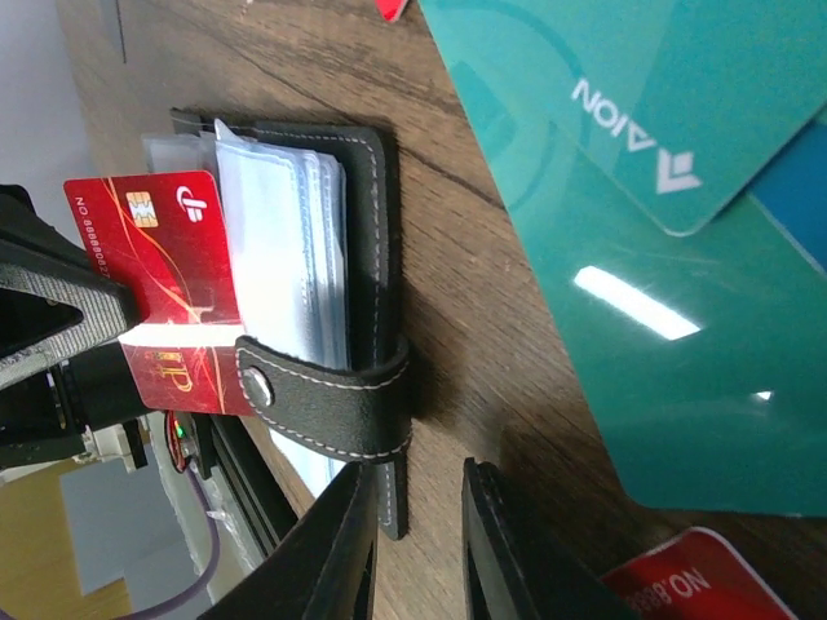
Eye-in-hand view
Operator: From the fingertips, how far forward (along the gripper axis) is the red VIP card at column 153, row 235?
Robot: About 0.081 m
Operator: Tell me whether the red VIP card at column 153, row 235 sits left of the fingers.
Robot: Yes
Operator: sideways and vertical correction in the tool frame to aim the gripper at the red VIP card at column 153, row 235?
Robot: Left by 0.084 m, up by 0.026 m
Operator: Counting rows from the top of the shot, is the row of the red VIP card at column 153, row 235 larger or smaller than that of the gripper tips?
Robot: Smaller
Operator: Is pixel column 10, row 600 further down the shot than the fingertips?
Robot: Yes
